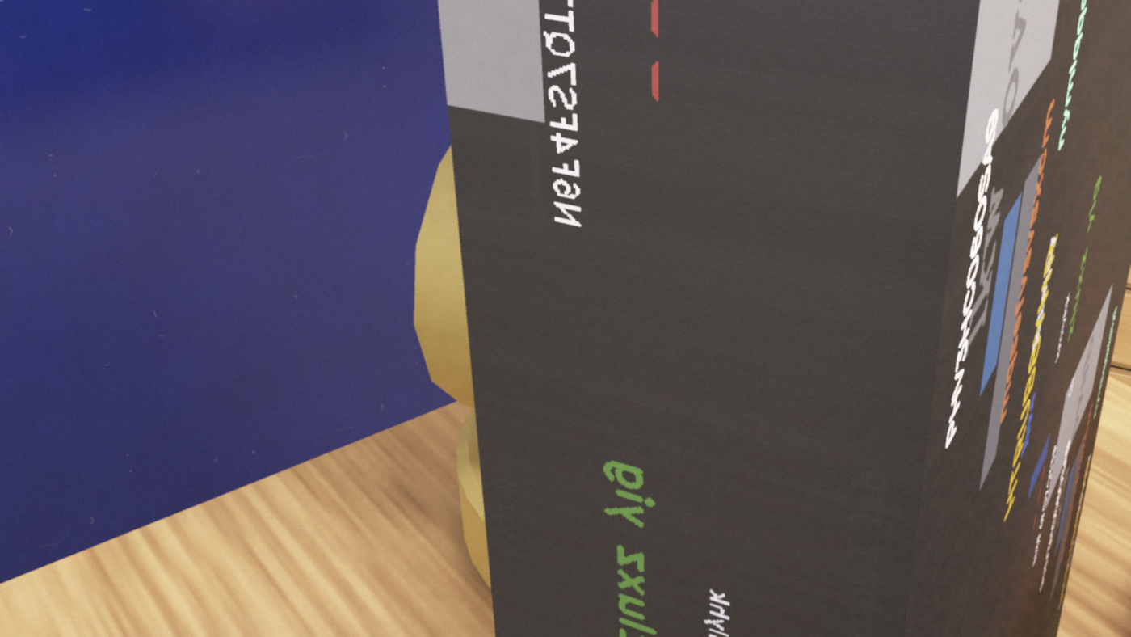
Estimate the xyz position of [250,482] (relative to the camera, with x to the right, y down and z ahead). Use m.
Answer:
(-0.178, 0.092, 0.772)

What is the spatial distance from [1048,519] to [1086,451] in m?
0.056

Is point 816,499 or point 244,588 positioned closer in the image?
point 816,499

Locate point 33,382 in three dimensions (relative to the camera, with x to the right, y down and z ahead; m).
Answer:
(-0.261, 0.032, 0.672)

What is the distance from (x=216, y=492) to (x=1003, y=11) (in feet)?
2.268

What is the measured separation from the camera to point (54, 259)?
25.68 inches

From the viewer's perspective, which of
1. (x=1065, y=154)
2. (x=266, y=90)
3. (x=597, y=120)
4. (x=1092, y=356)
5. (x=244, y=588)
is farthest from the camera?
(x=266, y=90)

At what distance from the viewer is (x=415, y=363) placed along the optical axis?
804 millimetres

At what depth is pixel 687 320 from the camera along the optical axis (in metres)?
0.145

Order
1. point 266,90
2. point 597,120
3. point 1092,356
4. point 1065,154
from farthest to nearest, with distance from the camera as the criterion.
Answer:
point 266,90 → point 1092,356 → point 1065,154 → point 597,120

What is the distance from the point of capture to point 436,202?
0.392 metres

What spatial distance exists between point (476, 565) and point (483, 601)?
13 millimetres

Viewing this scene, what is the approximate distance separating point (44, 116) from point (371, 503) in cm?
27.3

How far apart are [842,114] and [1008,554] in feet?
0.406

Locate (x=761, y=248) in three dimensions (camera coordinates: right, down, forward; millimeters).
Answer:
(19, -7, 136)

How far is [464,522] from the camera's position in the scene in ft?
1.456

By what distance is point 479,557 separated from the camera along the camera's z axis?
431 millimetres

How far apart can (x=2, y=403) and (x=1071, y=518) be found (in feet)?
1.717

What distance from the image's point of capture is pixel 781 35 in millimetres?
124

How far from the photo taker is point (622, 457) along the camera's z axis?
159 millimetres

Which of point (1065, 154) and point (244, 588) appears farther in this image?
point (244, 588)

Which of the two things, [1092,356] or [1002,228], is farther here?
[1092,356]

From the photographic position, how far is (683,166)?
136 mm
